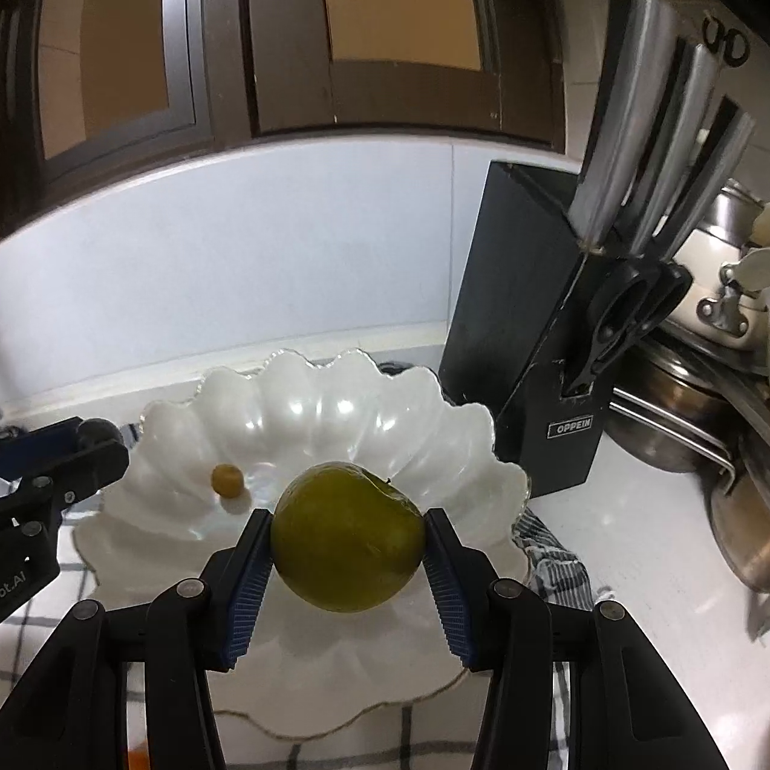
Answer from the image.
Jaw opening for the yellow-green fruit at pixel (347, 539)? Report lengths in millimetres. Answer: about 47 millimetres
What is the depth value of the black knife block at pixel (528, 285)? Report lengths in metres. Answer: about 0.18 metres
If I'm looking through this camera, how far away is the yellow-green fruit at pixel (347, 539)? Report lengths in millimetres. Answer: about 99 millimetres
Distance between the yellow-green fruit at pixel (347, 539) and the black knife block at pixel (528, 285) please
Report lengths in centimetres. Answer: about 17 centimetres
